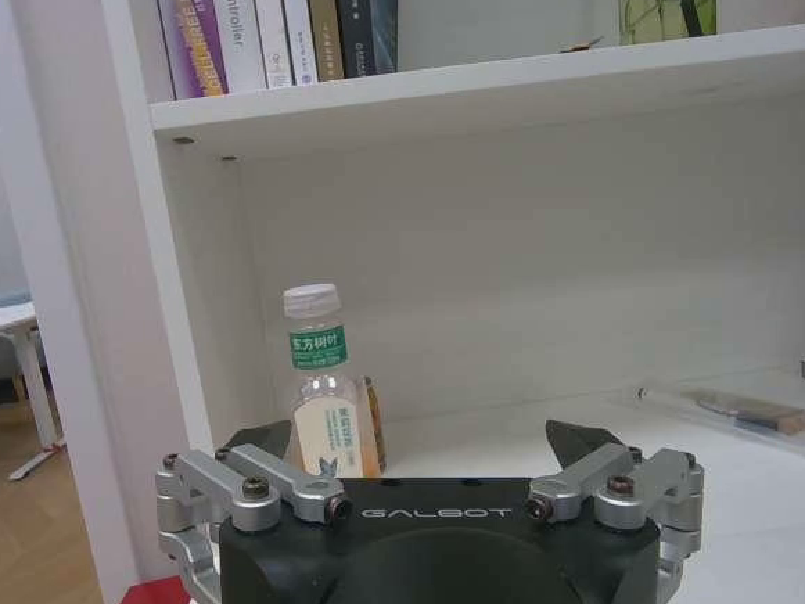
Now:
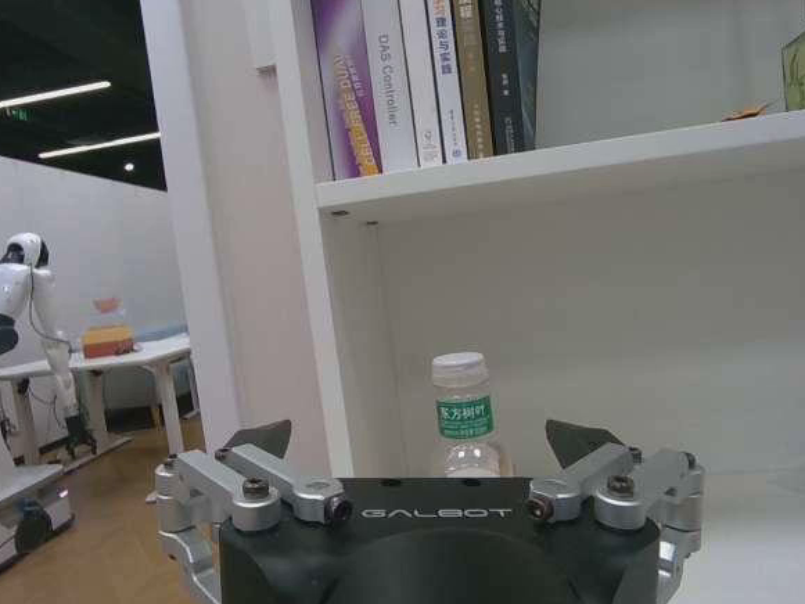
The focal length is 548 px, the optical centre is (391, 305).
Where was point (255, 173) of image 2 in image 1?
[96, 103]
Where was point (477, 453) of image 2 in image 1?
[332, 383]
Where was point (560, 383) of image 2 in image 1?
[425, 319]
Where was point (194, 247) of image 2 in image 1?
[27, 185]
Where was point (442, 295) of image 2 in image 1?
[307, 235]
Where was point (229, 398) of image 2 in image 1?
[80, 351]
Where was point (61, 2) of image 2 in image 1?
out of view
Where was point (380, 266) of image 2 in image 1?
[241, 206]
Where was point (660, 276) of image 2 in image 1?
[515, 214]
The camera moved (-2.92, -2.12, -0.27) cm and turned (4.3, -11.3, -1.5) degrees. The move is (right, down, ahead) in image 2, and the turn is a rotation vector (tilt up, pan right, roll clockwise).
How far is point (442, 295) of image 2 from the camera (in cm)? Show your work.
In image 1: (307, 235)
Lens distortion: small
Without the rotation = (307, 235) rotated by (-4.3, 11.3, 1.5) degrees = (417, 276)
Parallax in x = 417 - 442 = -25 px
Pixels from centre = 417 - 391 = 26 px
Depth = (focal length × move right - pixels from centre × move ahead) / parallax = (548 × (-2.92) - 26 × (-0.27)) / (-25) = (-1600.16 - (-7.02)) / (-25) = -1593.14 / (-25) = 63.7 cm
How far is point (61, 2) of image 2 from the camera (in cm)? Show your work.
In image 1: out of view, so can't triangulate
Depth ≈ 412.7 cm
